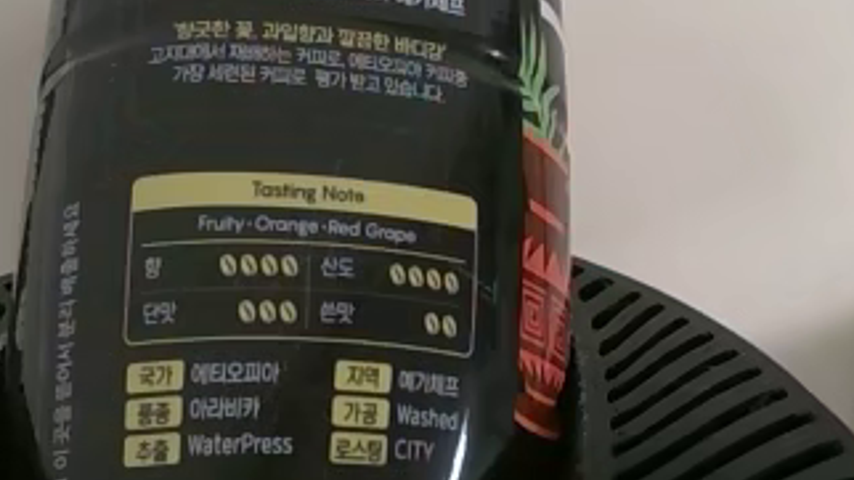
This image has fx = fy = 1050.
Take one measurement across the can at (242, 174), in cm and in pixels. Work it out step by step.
Physical span ~ 5.3 cm
Endpoints: (33, 166), (566, 187)
Apparent span = sqrt((566 - 33)**2 + (187 - 166)**2) = 533 px
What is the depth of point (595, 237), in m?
0.194
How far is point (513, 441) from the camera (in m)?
0.095
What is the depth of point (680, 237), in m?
0.195
